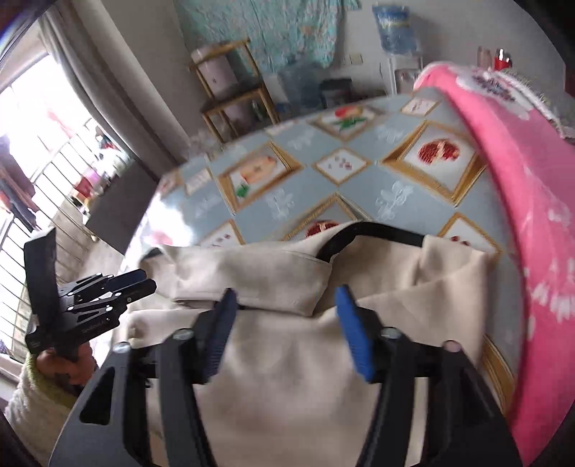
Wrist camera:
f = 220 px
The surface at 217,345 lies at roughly 3.1in from the camera.
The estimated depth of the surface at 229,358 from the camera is 7.1in.
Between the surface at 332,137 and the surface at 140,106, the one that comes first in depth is the surface at 332,137.
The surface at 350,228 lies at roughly 7.5in from the camera.
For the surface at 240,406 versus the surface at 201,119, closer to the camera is the surface at 240,406.
